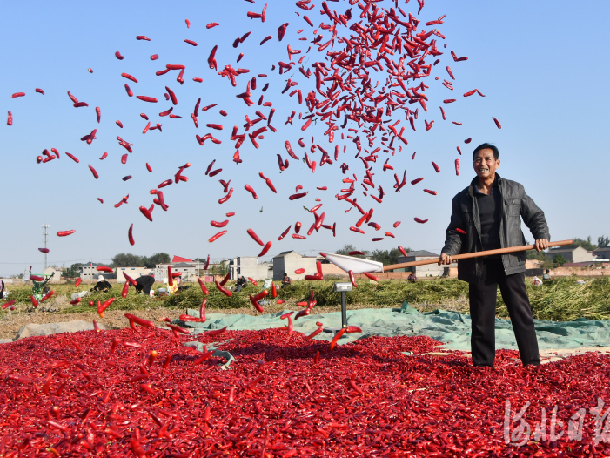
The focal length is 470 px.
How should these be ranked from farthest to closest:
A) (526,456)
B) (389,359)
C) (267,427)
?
(389,359), (267,427), (526,456)

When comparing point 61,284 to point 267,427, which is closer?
point 267,427

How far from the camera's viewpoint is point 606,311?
9.53 meters

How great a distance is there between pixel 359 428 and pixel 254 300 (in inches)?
71.9

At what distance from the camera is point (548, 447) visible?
8.17 ft

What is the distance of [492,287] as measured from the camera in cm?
426

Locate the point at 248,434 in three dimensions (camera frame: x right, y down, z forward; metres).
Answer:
(-0.33, 1.20, 2.77)

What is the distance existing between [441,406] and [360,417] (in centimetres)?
56

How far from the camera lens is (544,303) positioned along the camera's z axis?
32.0ft

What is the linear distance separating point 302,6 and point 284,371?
416 centimetres

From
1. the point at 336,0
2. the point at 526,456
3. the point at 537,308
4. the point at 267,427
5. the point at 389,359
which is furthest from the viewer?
the point at 537,308

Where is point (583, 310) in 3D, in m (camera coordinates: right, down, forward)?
(5.53, 1.62, 9.34)

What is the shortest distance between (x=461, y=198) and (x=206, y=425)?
306cm

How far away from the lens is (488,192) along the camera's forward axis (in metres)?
4.42

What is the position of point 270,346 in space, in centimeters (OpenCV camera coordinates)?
(-43, 147, 591)

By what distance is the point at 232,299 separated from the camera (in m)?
14.4

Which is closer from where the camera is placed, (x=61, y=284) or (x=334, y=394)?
(x=334, y=394)

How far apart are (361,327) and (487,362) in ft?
13.1

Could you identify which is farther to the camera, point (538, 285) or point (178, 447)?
point (538, 285)

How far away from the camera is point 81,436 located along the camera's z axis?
2838 millimetres

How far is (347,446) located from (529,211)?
9.34 ft

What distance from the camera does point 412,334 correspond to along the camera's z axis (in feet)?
22.0

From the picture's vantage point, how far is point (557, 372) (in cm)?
388
